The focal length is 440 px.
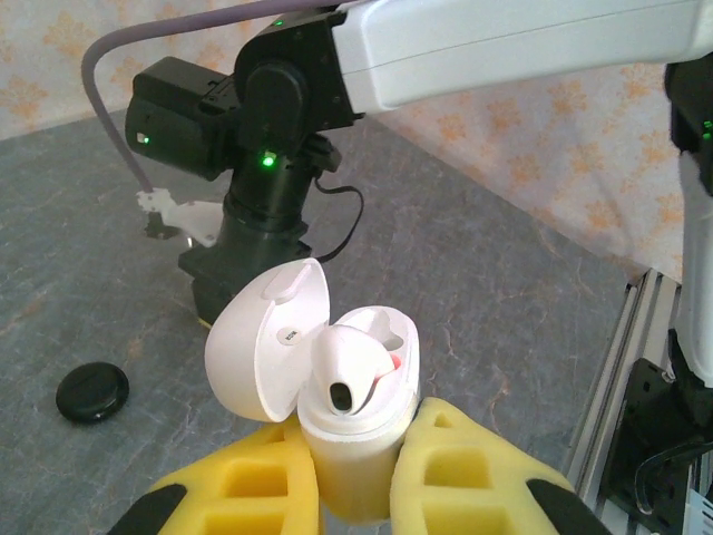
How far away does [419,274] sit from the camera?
0.54m

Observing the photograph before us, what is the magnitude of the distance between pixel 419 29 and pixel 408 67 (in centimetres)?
1.8

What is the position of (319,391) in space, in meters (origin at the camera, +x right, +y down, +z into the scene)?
(-0.006, 0.022, 0.078)

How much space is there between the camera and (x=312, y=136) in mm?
290

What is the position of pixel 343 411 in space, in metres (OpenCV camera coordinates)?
(-0.001, 0.023, 0.071)

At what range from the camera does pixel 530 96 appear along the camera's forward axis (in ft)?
2.17

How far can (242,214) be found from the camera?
315 millimetres

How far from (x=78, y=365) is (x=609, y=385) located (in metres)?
0.54

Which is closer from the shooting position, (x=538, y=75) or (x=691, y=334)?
(x=538, y=75)

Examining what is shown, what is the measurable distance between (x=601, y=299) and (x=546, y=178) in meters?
0.22

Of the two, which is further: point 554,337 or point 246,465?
point 554,337

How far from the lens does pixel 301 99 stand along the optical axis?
0.23m

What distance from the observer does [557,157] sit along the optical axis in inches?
26.77

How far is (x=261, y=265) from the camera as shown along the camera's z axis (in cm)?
33.2

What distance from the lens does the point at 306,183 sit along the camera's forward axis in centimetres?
31.1

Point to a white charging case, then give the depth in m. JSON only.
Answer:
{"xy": [348, 474], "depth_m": 0.075}

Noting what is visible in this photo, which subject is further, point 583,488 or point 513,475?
point 583,488

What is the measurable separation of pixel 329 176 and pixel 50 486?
46.9 centimetres
